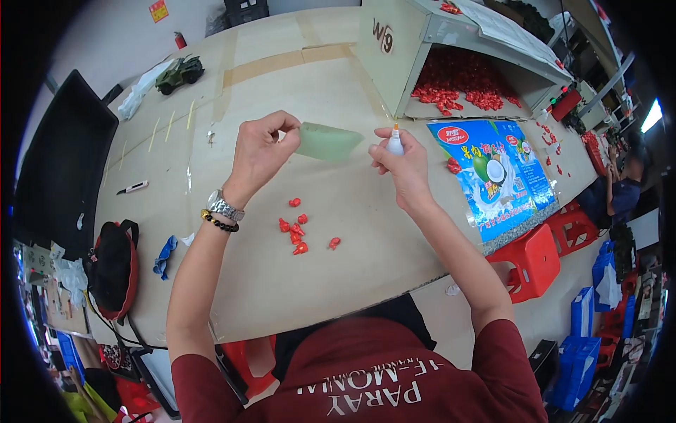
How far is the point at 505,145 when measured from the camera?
0.455m

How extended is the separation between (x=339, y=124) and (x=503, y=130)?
1.583ft

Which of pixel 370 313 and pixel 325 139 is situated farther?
pixel 370 313

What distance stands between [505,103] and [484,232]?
1.564 ft

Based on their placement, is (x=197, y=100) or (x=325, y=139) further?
(x=197, y=100)

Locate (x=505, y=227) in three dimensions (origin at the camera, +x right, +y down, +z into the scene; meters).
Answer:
(0.363, 0.012, 0.396)

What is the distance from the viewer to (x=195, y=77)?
16.91 inches

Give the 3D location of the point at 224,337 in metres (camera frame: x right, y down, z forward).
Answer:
(-0.219, 0.209, 0.306)

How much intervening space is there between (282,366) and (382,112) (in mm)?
595

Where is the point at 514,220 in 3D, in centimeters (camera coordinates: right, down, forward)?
(40.0, -0.4, 39.8)

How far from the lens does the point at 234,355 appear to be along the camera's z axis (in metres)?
0.504

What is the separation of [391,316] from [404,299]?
58 millimetres

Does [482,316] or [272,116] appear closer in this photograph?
[272,116]

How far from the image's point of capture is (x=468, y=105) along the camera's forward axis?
456mm

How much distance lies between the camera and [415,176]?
0.289 metres

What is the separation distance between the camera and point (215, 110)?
0.413 meters

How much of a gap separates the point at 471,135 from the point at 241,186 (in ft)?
1.722

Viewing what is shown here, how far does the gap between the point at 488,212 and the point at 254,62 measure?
74.6 centimetres

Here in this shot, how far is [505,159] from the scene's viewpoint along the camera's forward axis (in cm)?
43.9

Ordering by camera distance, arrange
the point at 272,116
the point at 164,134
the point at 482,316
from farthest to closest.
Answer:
1. the point at 164,134
2. the point at 482,316
3. the point at 272,116

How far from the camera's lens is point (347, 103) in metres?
0.441

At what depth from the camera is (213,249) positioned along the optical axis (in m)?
0.222

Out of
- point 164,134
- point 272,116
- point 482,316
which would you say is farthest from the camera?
point 164,134
